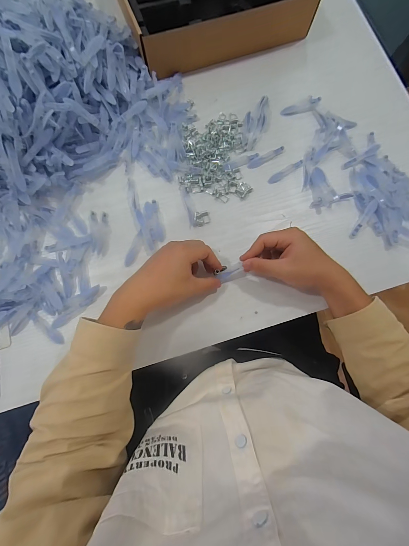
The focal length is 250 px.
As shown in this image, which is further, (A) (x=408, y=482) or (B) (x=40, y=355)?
(B) (x=40, y=355)

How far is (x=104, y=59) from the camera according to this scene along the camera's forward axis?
0.433 metres

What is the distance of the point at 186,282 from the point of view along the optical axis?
35.6 centimetres

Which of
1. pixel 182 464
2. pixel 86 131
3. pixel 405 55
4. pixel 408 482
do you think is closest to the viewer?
pixel 408 482

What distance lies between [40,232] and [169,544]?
0.461m

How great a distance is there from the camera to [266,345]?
0.510 meters

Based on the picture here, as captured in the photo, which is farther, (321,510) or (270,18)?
(270,18)

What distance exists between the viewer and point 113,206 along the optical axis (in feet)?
1.453

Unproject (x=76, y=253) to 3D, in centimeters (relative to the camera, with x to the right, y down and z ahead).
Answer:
(-21.8, -3.3, 42.0)

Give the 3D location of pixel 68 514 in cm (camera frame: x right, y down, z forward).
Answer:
(-13.3, 23.6, 24.1)

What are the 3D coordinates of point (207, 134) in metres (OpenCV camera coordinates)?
(0.007, -0.263, 0.469)

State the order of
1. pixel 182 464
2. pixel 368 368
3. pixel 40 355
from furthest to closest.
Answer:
pixel 40 355 > pixel 368 368 > pixel 182 464

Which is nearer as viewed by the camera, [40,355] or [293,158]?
[40,355]

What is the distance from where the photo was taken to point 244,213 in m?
0.448

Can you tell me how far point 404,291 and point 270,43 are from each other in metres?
1.122

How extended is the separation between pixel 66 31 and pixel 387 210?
0.615 m

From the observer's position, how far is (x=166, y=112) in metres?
0.469

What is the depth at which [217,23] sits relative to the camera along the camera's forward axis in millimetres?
457

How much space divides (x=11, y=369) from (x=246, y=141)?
1.847ft

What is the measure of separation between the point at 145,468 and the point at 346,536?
0.665 ft

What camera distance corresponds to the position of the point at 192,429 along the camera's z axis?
14.17 inches

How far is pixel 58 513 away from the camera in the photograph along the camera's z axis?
0.243 m

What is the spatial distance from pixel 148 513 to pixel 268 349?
33.2 cm
